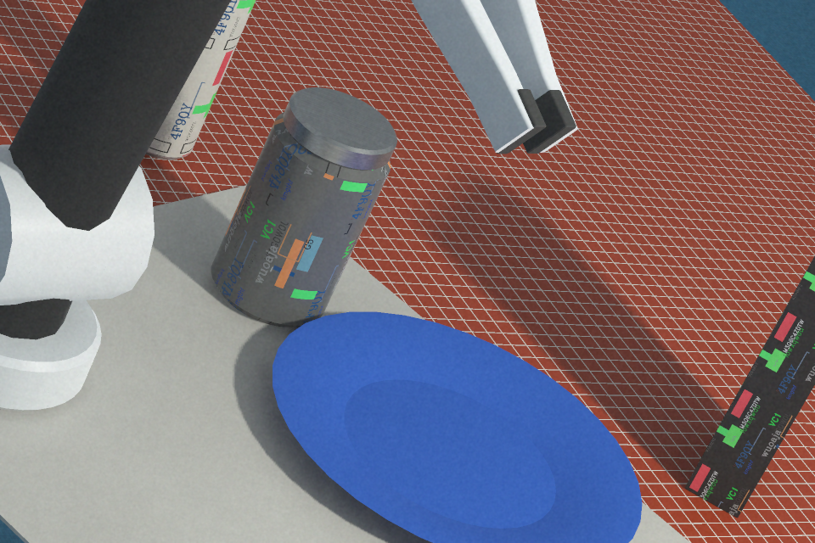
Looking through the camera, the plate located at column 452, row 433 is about one hundred seventy-four centimetres away.
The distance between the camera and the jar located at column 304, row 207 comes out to one hundred seventy-two centimetres.
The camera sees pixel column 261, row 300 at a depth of one hundred seventy-five centimetres.
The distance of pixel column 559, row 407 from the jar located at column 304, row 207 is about twenty-two centimetres.
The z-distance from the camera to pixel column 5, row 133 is one hundred eighty-four centimetres.
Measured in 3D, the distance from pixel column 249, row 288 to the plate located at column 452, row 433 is fifteen centimetres.
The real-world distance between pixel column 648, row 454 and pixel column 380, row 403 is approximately twenty centimetres.
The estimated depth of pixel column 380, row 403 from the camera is one hundred seventy-three centimetres.
